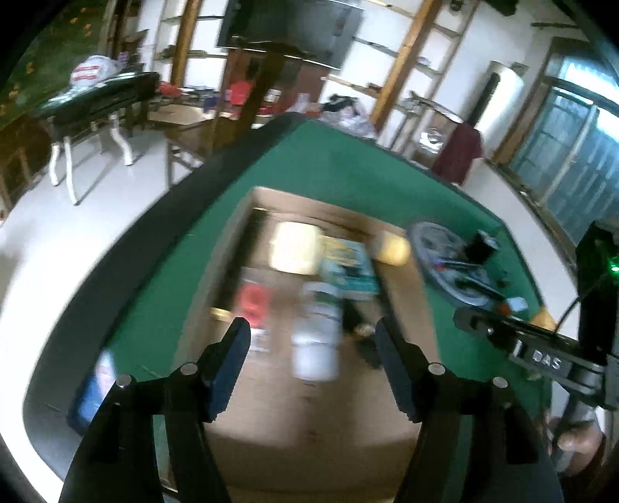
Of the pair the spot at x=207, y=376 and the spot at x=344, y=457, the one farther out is the spot at x=344, y=457.
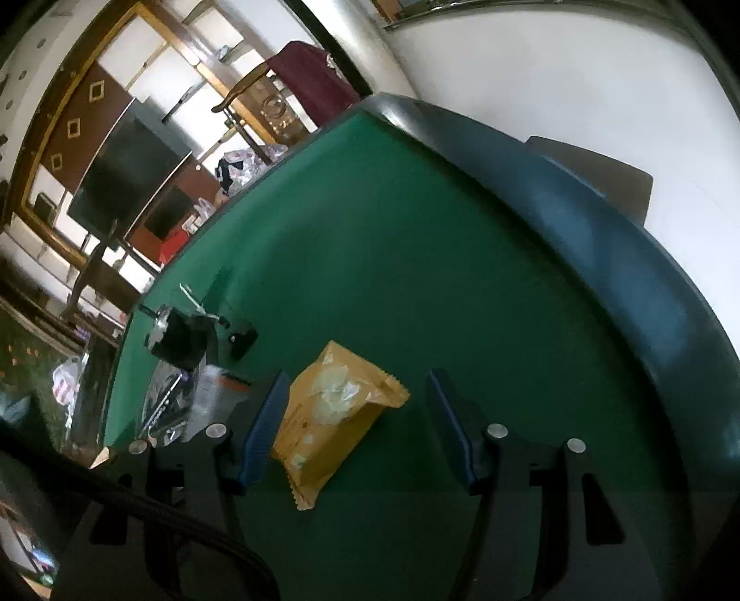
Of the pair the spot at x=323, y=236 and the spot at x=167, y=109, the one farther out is the spot at x=167, y=109.
